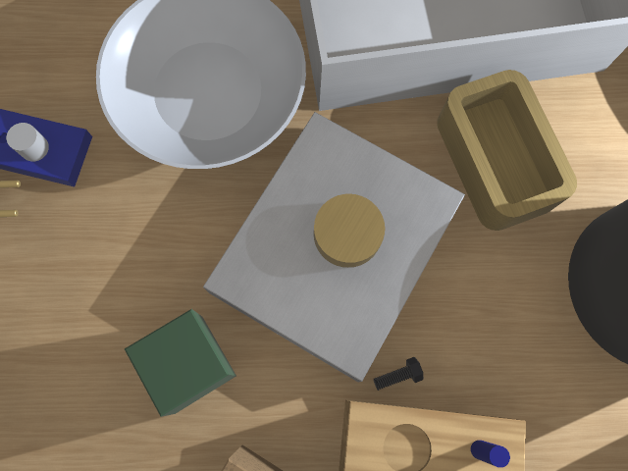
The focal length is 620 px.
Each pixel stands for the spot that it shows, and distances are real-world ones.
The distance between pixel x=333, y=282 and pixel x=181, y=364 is 10 cm.
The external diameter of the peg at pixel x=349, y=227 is 4 cm.
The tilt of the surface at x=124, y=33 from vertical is 35°.
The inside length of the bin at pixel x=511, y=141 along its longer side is 7 cm.
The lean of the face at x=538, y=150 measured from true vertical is 0°.
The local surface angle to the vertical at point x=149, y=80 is 56°.
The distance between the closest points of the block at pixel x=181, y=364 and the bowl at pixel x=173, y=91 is 8 cm.
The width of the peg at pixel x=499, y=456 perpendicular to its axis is 1 cm.
